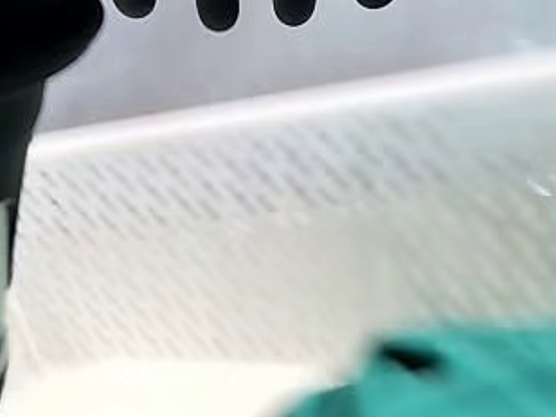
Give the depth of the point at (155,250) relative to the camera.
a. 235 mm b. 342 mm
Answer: b
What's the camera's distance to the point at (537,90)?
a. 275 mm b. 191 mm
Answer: a
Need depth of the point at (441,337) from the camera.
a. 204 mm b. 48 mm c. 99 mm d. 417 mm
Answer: a
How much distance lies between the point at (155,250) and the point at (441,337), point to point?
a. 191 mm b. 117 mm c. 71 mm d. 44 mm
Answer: a
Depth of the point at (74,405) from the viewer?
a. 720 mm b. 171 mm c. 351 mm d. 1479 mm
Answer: c
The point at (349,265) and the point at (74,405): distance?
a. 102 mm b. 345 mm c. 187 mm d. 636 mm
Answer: c
